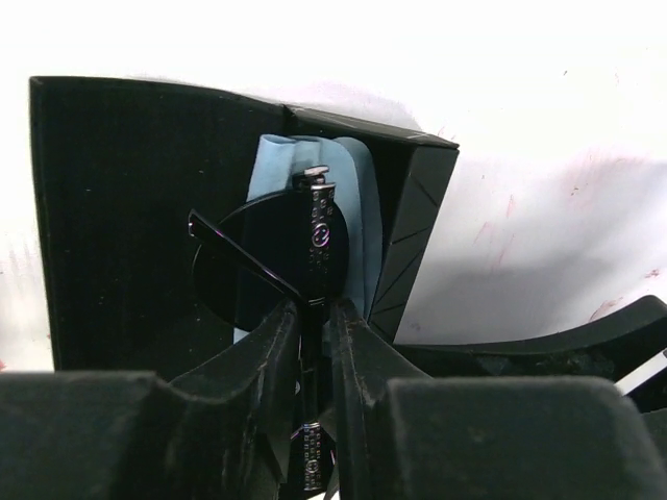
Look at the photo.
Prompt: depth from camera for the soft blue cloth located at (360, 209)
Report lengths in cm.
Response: 12.8 cm

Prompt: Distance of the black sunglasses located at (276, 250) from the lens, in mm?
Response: 129 mm

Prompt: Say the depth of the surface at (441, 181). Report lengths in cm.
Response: 13.0 cm

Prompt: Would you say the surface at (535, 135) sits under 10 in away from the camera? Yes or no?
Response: yes

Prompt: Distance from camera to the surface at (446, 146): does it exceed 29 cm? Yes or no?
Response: no

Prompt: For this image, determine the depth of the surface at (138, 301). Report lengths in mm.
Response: 144 mm

